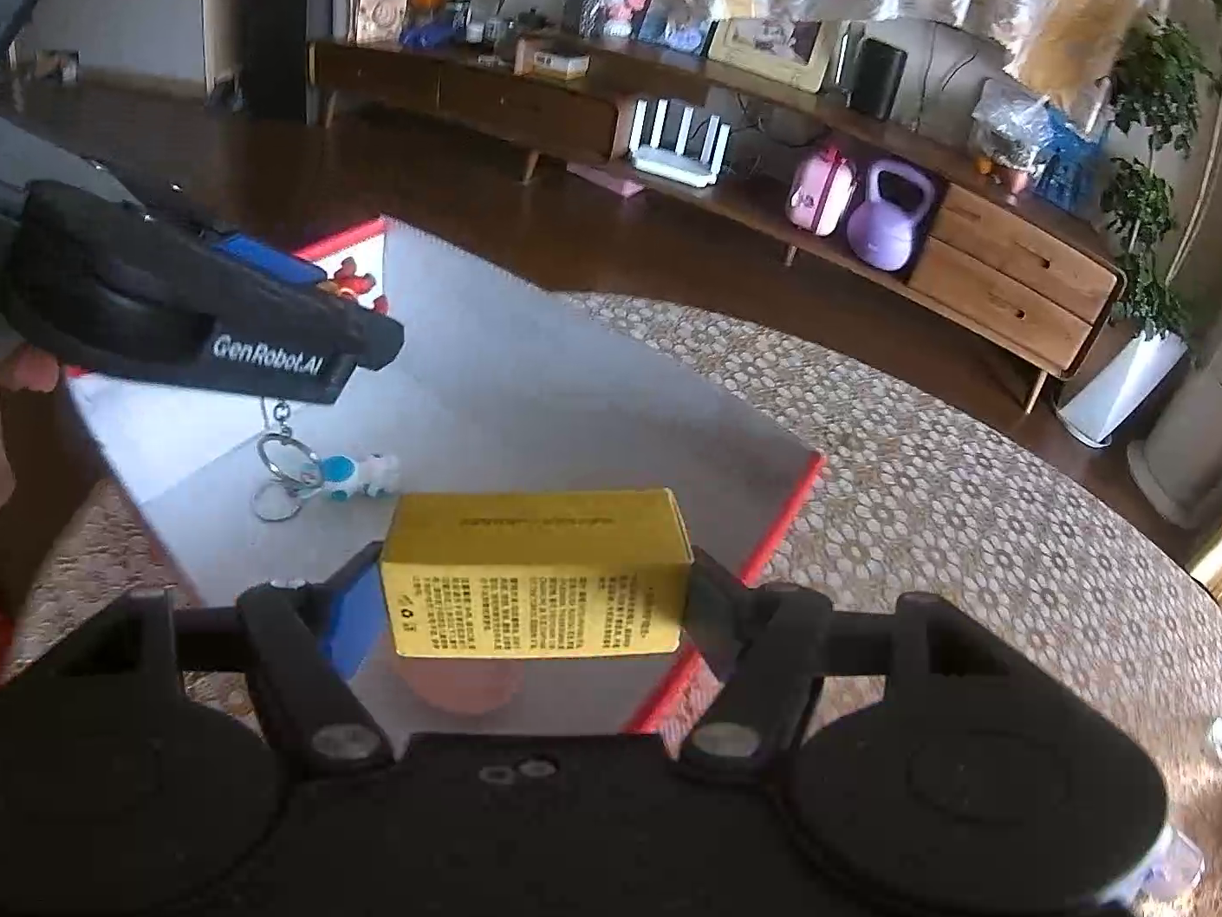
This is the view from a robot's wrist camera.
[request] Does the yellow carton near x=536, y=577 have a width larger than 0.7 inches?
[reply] Yep
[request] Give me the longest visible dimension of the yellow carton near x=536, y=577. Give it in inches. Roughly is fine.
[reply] About 2 inches
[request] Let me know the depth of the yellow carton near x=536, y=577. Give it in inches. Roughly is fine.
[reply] About 5 inches
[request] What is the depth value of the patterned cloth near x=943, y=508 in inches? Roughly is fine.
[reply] About 15 inches
